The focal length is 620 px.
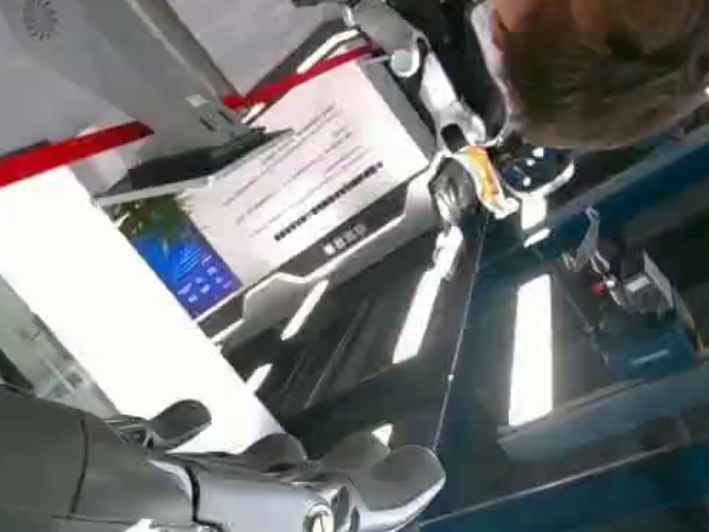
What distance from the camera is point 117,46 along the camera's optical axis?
128.7cm

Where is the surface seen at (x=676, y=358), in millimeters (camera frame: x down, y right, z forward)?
(303, 1038, 2128)

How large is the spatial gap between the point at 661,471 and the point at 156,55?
205.4cm

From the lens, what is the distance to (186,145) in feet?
4.430

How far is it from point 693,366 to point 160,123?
1890mm

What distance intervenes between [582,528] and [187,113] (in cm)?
201.1

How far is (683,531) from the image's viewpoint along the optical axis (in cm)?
210.8

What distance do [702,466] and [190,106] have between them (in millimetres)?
1991

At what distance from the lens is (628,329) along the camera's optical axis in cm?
215.1

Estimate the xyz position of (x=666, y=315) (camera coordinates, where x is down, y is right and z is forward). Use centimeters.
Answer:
(16.3, 100.1, 212.2)

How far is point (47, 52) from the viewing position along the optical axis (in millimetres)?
1331

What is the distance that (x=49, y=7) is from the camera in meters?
1.279

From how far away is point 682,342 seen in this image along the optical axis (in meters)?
2.085

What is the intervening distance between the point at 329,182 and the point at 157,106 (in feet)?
18.168

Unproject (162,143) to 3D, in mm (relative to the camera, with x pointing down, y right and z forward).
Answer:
(-276, -435, 1363)

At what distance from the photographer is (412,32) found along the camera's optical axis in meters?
1.761

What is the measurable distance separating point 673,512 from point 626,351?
59.3 centimetres

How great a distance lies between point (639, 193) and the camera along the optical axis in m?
3.525
